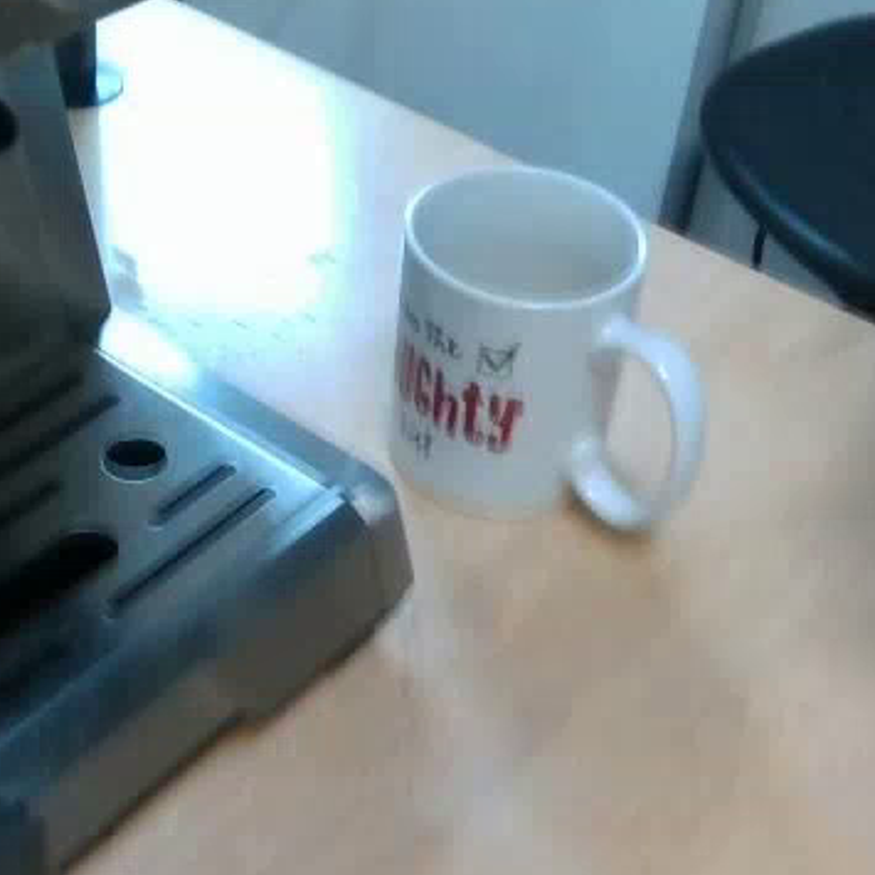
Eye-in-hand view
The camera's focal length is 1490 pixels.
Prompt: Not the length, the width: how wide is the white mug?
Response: about 95 millimeters

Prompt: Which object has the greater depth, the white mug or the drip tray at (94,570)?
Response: the white mug

